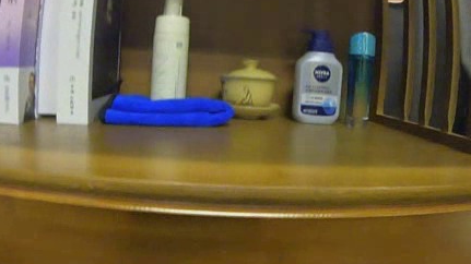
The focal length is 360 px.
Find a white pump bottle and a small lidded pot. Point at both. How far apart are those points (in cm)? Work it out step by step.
White pump bottle: at (171, 42), depth ~ 40.8 cm
Small lidded pot: at (249, 88), depth ~ 42.6 cm
Difference in the image plane ~ 11.3 cm
Depth difference = 42.6 - 40.8 = 1.8 cm
Straight-line distance = sqrt(difference in the image plane**2 + depth difference**2) = sqrt(11.3**2 + 1.8**2) = 11.4 cm
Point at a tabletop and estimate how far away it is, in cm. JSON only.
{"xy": [202, 160], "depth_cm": 24.3}
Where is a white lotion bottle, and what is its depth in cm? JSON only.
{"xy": [318, 82], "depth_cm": 42.8}
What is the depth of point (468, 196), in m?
0.191
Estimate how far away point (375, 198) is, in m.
0.190
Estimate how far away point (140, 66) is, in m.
0.514
